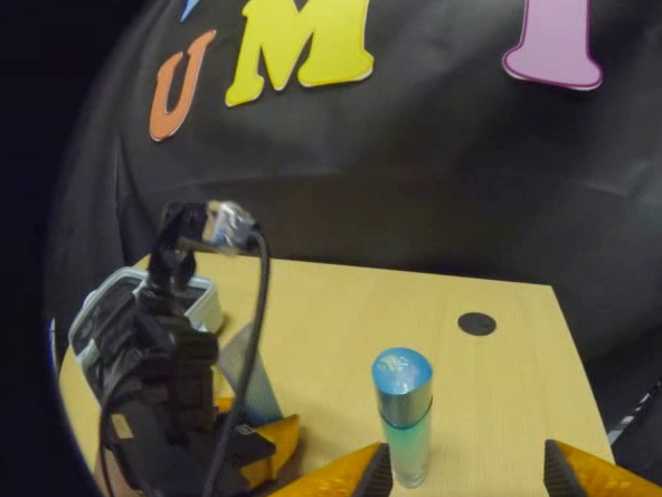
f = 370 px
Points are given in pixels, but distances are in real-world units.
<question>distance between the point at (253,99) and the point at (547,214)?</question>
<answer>59.5 centimeters</answer>
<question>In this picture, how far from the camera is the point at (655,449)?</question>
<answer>48.2 centimeters</answer>
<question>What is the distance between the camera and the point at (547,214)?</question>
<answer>49.4 centimeters</answer>
